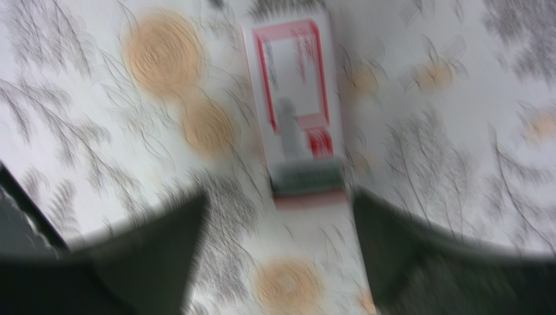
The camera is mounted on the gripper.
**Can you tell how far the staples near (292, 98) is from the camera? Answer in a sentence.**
In camera coordinates, the staples near (292, 98) have a depth of 13.0 cm.

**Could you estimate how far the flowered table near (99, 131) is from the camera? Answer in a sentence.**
The flowered table near (99, 131) is at a depth of 15.0 cm.

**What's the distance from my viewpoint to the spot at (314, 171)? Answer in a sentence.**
Looking through the camera, the spot at (314, 171) is about 14.2 cm away.

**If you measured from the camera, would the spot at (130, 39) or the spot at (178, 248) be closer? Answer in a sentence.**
When the spot at (130, 39) and the spot at (178, 248) are compared by distance to the camera, the closer is the spot at (178, 248).

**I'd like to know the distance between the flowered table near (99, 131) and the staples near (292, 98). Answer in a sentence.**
Between the flowered table near (99, 131) and the staples near (292, 98), the distance is 10.5 cm.

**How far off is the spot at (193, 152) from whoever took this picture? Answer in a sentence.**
In camera coordinates, the spot at (193, 152) has a depth of 15.2 cm.

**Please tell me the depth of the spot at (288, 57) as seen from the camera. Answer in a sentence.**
From where the picture was taken, the spot at (288, 57) is about 12.5 cm away.

